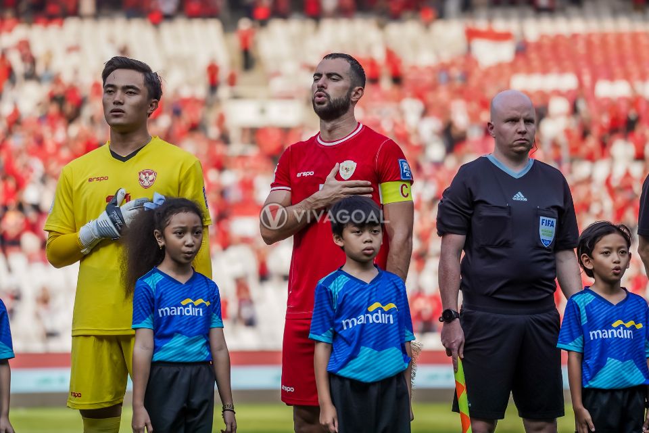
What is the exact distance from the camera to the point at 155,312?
743cm

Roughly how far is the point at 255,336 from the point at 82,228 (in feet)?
52.8

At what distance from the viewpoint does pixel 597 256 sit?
7980 millimetres

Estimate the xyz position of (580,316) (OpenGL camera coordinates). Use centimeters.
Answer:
(110, -43, -789)

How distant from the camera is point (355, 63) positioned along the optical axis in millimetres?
8727

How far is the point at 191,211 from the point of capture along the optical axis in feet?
25.1

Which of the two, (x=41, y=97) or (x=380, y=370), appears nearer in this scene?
(x=380, y=370)

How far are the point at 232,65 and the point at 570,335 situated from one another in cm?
2468

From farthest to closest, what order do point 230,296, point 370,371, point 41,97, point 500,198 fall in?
point 41,97, point 230,296, point 500,198, point 370,371

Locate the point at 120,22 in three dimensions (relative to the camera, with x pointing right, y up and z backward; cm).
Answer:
(-366, 347, -3284)

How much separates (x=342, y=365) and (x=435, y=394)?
11.3 meters

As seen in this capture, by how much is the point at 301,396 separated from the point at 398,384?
1.06 metres

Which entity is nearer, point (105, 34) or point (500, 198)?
point (500, 198)

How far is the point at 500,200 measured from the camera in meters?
8.43

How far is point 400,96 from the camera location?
3087 centimetres

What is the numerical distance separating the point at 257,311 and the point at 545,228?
54.4 ft

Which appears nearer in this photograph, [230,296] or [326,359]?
[326,359]

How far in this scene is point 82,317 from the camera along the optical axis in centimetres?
830

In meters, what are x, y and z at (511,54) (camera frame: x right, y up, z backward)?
(3.31, 2.86, -32.37)

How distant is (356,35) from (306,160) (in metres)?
24.6

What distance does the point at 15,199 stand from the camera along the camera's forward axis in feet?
86.8

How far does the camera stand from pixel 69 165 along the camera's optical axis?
340 inches

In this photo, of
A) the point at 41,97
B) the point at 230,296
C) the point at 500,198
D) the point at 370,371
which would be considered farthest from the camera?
the point at 41,97
